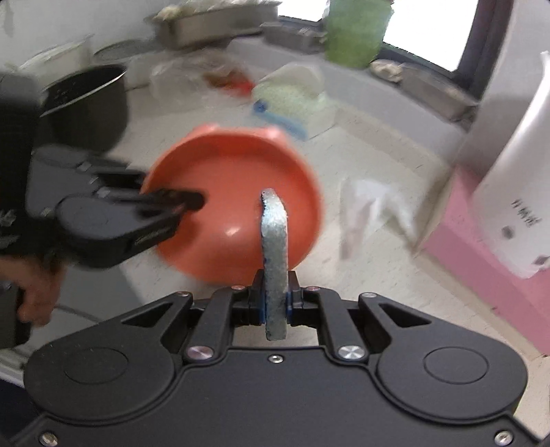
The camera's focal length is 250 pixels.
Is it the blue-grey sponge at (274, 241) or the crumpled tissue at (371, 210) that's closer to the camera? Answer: The blue-grey sponge
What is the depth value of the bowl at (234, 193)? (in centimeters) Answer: 22.7 cm
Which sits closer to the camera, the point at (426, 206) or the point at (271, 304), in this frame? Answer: The point at (271, 304)
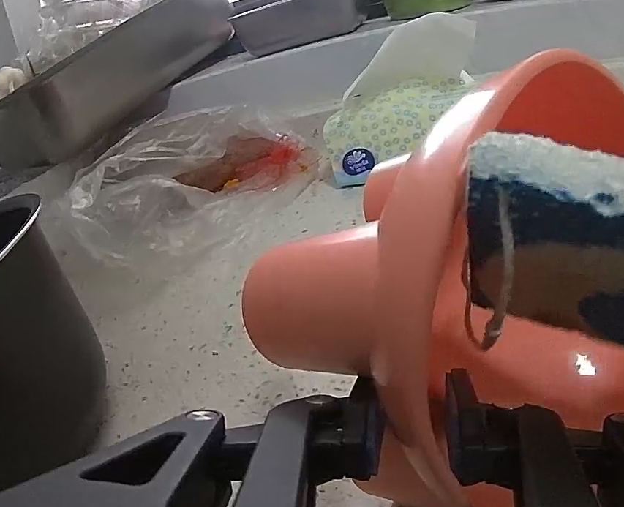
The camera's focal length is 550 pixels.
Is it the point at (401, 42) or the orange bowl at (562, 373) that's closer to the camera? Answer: The orange bowl at (562, 373)
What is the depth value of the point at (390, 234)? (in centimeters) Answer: 10.5 cm
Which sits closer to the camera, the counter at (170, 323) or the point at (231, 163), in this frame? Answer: The counter at (170, 323)
